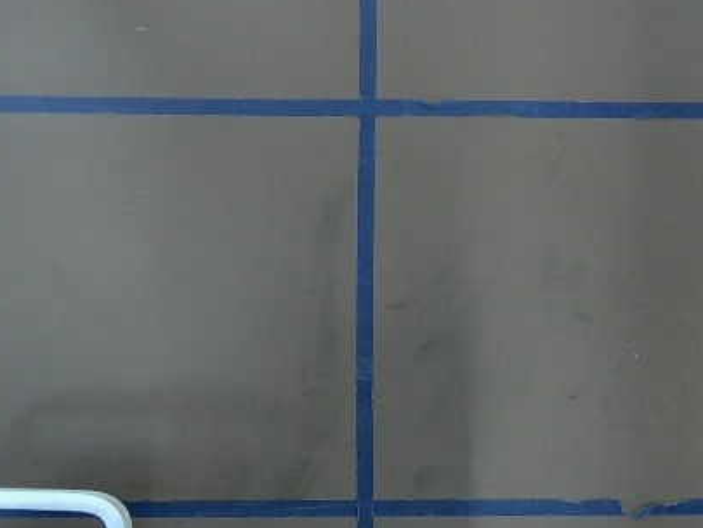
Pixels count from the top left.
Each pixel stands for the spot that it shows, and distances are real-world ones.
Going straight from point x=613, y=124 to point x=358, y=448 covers 9.8 inches.
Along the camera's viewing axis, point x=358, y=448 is 18.8 inches out.
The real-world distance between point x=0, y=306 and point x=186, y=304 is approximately 4.3 inches.
